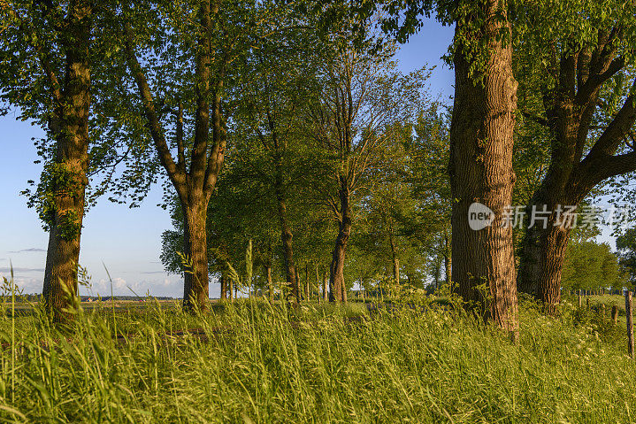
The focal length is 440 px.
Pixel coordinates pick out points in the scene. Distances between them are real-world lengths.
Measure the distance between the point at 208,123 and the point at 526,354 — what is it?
12.8 meters

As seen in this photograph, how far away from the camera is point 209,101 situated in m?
15.0

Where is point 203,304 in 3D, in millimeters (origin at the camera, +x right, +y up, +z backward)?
(-3761, -3059, -14439)

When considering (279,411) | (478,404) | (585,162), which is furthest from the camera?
(585,162)

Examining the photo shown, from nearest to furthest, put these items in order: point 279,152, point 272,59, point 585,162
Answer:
point 585,162, point 272,59, point 279,152

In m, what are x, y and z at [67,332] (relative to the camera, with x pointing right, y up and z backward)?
(-2.16, -1.04, -3.75)

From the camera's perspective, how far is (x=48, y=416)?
2.26 m

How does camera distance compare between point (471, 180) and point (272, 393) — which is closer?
point (272, 393)

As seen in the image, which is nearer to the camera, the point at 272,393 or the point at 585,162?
the point at 272,393

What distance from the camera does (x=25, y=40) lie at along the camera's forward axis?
11260mm

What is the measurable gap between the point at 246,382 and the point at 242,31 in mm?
13770

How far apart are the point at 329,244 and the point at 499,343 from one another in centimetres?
2764

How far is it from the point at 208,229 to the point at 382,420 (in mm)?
31716

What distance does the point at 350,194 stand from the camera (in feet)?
82.6

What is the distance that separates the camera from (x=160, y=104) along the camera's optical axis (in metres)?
15.2

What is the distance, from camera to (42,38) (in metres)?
11.4

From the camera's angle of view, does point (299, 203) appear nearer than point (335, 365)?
No

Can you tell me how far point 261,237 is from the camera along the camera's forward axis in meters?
28.4

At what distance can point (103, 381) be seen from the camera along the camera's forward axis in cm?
245

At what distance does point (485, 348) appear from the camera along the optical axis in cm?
582

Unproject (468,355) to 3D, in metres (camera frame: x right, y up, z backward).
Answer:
(1.74, -1.66, -5.12)

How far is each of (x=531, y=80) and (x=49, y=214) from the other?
17.1 metres

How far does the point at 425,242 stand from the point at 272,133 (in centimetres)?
1804
